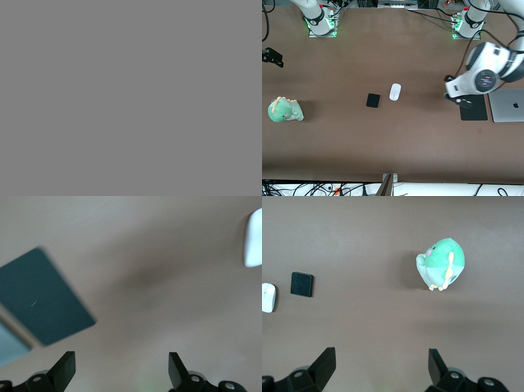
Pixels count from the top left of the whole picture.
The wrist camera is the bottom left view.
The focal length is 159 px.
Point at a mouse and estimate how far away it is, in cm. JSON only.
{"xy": [253, 239], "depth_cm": 31.1}
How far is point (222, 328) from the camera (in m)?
0.42
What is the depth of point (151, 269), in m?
0.34
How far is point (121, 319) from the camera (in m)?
0.39
